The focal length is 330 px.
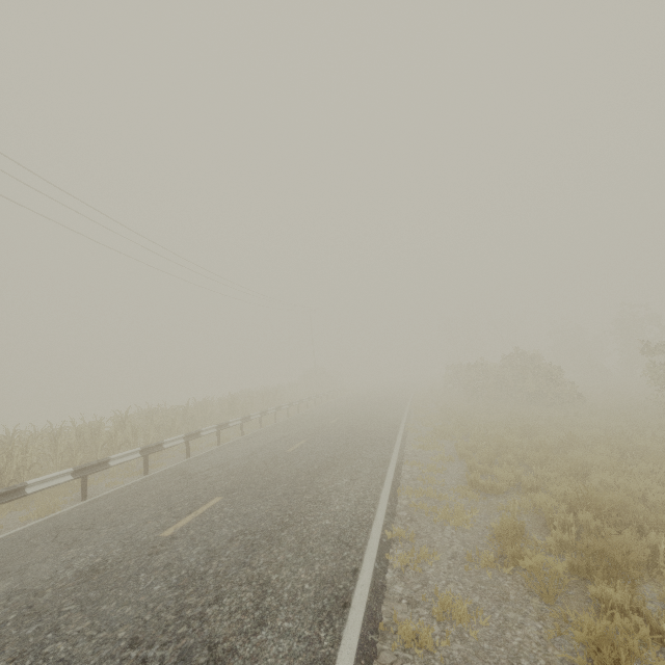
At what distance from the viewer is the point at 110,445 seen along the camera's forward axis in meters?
11.2

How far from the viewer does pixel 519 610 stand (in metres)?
3.98

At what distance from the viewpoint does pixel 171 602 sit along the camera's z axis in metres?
4.11

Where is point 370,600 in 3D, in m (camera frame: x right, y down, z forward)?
(0.47, 3.33, 4.13)

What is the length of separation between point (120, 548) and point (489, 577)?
227 inches

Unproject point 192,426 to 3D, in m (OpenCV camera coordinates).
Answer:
(-7.15, 4.81, 17.00)

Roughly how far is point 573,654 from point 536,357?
2041 cm

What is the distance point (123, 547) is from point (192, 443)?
34.1 feet

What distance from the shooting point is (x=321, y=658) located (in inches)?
129

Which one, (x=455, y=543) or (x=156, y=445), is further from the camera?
(x=156, y=445)

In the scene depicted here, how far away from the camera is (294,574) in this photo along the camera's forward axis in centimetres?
461

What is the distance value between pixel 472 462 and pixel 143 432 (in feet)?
38.9

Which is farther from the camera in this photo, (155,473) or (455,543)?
(155,473)

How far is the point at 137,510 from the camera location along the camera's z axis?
7.11 meters

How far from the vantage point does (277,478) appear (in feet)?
28.4

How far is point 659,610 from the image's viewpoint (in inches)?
147

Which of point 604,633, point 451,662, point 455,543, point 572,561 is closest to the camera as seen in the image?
point 604,633

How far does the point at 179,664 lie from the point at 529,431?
13119mm

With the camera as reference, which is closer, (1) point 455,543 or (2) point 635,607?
(2) point 635,607

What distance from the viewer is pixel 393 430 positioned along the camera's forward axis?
47.8 ft

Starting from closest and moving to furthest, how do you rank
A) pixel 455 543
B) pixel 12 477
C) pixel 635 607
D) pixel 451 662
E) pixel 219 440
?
pixel 451 662, pixel 635 607, pixel 455 543, pixel 12 477, pixel 219 440

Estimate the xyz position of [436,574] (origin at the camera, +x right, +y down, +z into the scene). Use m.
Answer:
(1.50, 3.46, 4.77)
